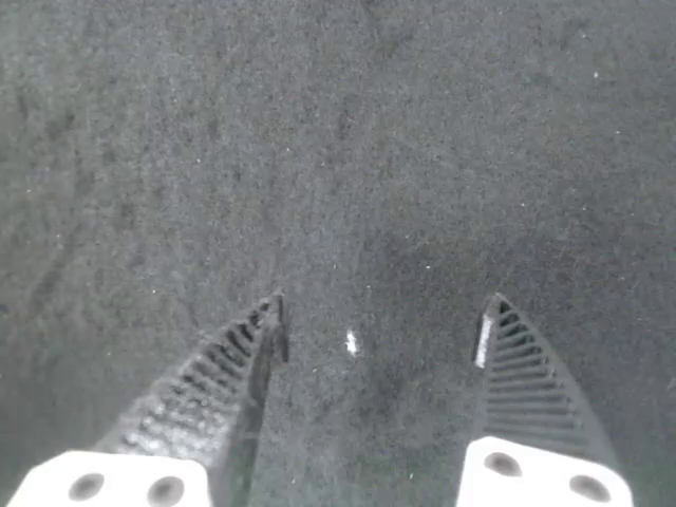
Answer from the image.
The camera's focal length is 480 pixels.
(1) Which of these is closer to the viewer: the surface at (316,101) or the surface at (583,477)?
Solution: the surface at (583,477)
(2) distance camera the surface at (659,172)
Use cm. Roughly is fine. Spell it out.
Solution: fifteen centimetres
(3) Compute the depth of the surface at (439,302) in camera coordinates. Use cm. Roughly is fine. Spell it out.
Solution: sixteen centimetres
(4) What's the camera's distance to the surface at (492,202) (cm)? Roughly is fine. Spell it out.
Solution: sixteen centimetres
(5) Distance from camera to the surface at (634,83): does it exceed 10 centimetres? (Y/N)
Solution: Y
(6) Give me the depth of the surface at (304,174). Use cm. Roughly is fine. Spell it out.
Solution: sixteen centimetres
